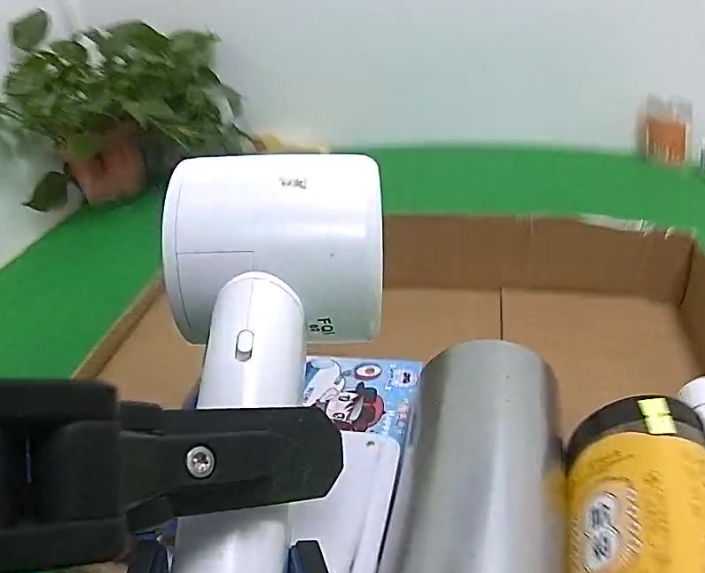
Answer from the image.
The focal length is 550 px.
Q: Which has the larger distance to the camera, the dryer at (270, 239) or the surface at (560, 197)?
A: In this photo, of the dryer at (270, 239) and the surface at (560, 197), the more distant one is the surface at (560, 197).
Q: closer to camera: the surface at (459, 291) or the surface at (617, 64)?
A: Looking at the surface at (459, 291) and the surface at (617, 64), what sits nearer the lens is the surface at (459, 291).
Q: Next, the distance between the surface at (47, 240) and the surface at (568, 148). Give it in centimetres.
A: The estimated distance from the surface at (568, 148) to the surface at (47, 240) is 91.9 cm.
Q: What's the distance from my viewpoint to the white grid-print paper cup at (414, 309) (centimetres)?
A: I don't see the white grid-print paper cup anywhere in the frame.
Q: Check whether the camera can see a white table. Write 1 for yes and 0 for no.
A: 0
